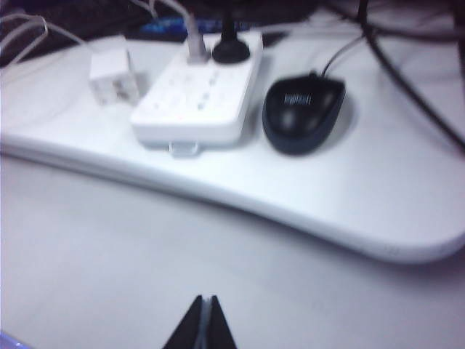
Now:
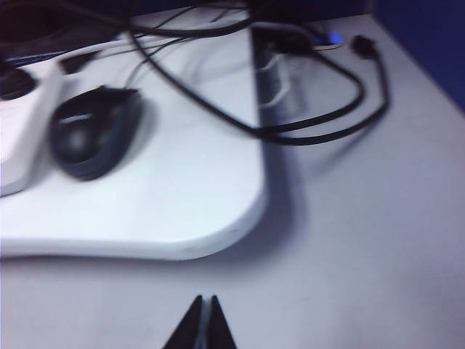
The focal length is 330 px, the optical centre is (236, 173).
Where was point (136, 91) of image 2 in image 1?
[346, 81]
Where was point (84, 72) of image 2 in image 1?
[277, 49]
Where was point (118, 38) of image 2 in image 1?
[309, 20]
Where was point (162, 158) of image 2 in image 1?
[363, 154]
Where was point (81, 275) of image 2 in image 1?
[256, 234]
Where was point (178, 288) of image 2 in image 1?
[348, 279]
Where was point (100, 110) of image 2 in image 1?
[317, 95]
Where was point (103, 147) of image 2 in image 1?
[314, 130]
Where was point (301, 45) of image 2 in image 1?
out of view
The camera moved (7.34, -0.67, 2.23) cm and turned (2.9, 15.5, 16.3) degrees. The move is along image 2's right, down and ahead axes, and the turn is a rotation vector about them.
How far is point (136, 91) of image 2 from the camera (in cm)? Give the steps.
In image 1: (346, 81)
Lens distortion: small
With the camera's turn undone = (346, 81) rotated by (-2.9, -15.5, -16.3) degrees = (227, 89)
Disparity in x = 227 − 136 = 91 px
Pixels from centre = 227 − 236 = -9 px
Depth = (focal length × move right − pixels from centre × move ahead) / disparity = (330 × 7.34 − (-9) × 2.23) / 91 = (2422.2 − (-20.07)) / 91 = 2442.27 / 91 = 26.8 cm
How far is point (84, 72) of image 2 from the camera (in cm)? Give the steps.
In image 1: (277, 49)
Lens distortion: small
With the camera's turn undone = (277, 49) rotated by (-2.9, -15.5, -16.3) degrees = (154, 72)
Disparity in x = 154 − 84 = 70 px
Pixels from centre = 154 − 236 = -82 px
Depth = (focal length × move right − pixels from centre × move ahead) / disparity = (330 × 7.34 − (-82) × 2.23) / 70 = (2422.2 − (-182.86)) / 70 = 2605.06 / 70 = 37.2 cm
